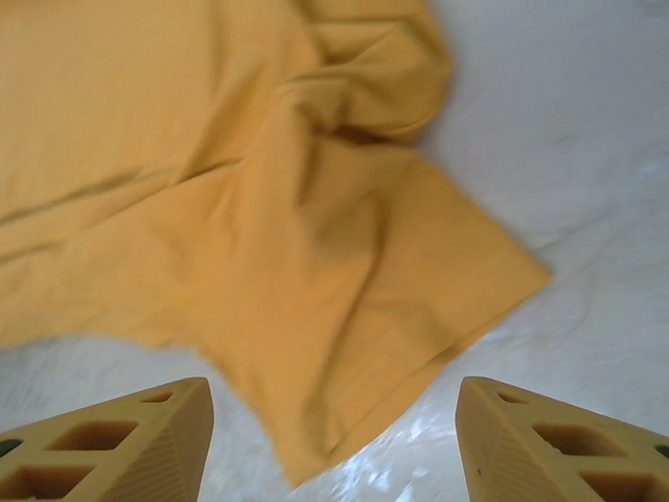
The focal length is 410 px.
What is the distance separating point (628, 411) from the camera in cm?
16.9

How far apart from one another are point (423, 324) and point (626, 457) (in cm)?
14.4

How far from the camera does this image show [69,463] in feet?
0.20

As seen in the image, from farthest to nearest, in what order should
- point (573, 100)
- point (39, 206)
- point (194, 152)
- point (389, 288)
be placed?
point (39, 206) > point (194, 152) > point (389, 288) > point (573, 100)

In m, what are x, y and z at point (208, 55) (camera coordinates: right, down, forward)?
(-0.079, -0.124, 0.263)

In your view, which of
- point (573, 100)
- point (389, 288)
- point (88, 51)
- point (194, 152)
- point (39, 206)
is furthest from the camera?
point (39, 206)

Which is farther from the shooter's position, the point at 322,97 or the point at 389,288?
the point at 389,288

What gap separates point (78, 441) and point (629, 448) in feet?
0.29

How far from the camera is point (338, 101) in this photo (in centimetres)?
18.2

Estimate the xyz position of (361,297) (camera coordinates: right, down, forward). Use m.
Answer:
(0.015, 0.026, 0.216)

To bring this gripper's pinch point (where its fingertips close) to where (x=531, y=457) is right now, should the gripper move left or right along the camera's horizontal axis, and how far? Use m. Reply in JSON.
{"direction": "right", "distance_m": 0.029}

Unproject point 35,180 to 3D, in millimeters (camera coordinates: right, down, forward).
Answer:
(-261, -60, 358)

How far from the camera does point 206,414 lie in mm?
91

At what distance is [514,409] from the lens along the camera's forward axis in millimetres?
75

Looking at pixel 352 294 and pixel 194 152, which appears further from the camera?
pixel 194 152

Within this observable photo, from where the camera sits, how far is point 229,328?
0.833ft

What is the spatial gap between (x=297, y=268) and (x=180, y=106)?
0.469 ft

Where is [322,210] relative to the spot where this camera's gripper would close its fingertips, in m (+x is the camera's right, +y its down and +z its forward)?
(-0.005, -0.052, 0.102)

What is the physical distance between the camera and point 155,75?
0.29 metres

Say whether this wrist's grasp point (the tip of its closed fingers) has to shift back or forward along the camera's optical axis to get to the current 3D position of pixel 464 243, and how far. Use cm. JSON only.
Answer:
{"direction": "forward", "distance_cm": 9.9}

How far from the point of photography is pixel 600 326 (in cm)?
17.3

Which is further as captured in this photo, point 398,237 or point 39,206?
point 39,206

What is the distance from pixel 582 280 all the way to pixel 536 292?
1.9 centimetres

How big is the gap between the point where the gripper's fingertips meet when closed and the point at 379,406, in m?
0.13

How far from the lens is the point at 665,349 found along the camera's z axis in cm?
16.3

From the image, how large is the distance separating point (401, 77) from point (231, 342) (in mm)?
178

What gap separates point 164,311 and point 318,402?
0.413ft
